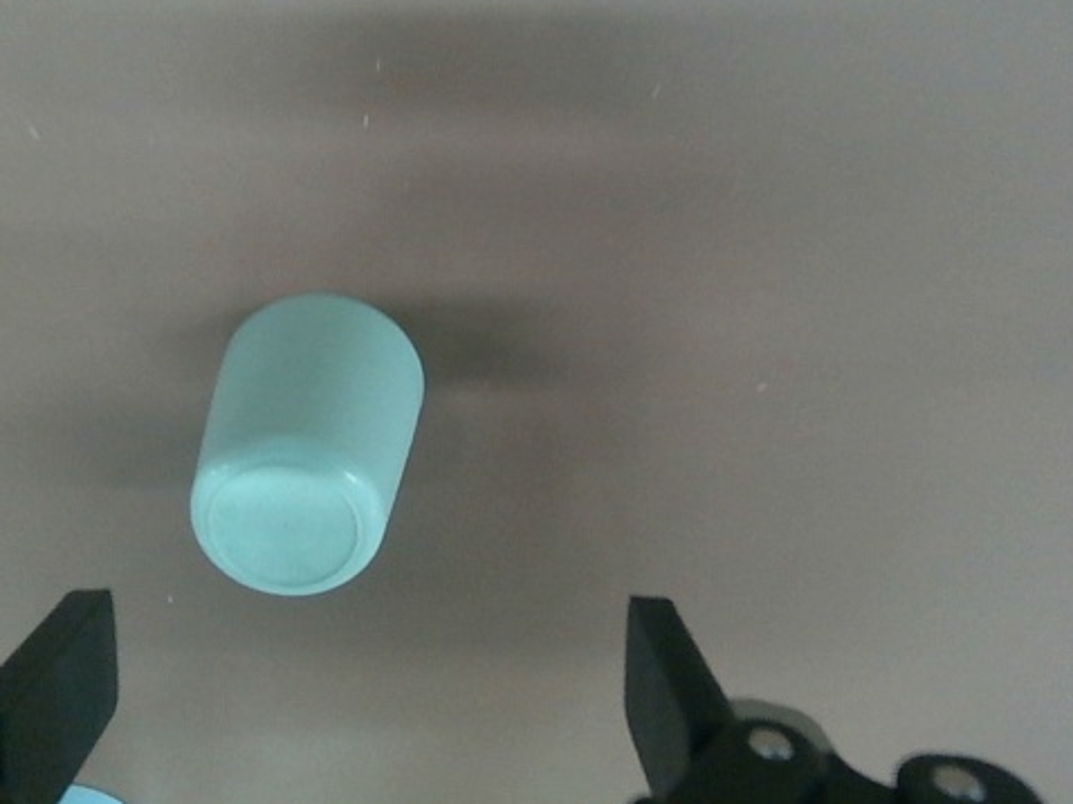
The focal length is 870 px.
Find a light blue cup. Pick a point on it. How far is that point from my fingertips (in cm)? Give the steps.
Where the fingertips would meet: at (379, 616), depth ≈ 16.4 cm
Light blue cup: at (319, 385), depth ≈ 26.5 cm
Ahead = object depth - fingertip depth = 26.5 - 16.4 = 10.1 cm
Right of the fingertips ≈ -2.5 cm
Down from the fingertips ≈ -3.4 cm
Straight-line distance = √(ahead² + right² + down²) = √(10.1² + (-2.5)² + (-3.4)²) = 10.9 cm
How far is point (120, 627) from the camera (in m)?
0.37
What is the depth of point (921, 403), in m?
0.32
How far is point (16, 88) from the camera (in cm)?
28.1
